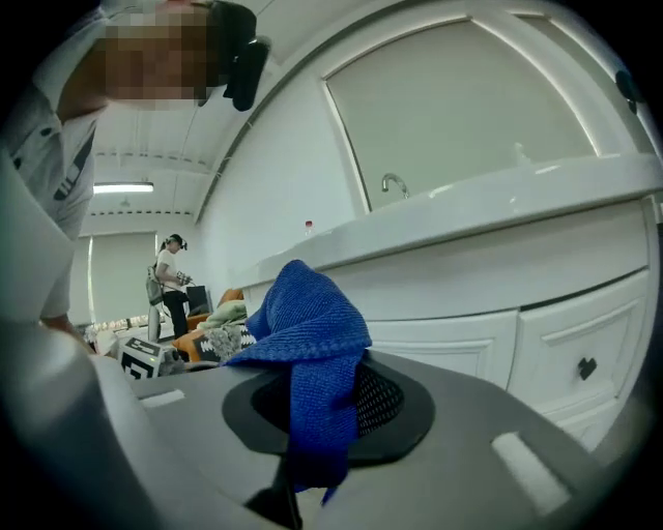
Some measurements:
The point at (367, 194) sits 87.4 centimetres from the camera.
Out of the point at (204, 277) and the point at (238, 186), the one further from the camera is the point at (204, 277).
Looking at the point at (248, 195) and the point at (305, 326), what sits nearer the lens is the point at (305, 326).
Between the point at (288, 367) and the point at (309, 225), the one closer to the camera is the point at (288, 367).
